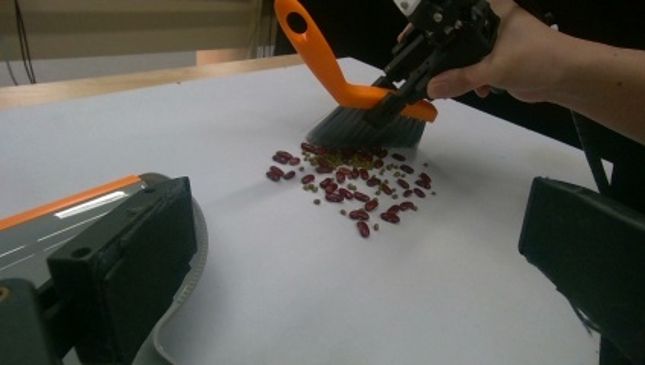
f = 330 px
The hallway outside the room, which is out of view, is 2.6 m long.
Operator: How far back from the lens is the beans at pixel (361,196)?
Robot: About 30.2 centimeters.
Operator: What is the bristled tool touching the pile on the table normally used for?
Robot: Sweeping up debris
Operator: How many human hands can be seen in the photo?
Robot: Just one
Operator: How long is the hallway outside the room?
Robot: 2.6 m
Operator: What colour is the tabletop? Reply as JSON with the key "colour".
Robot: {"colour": "white"}
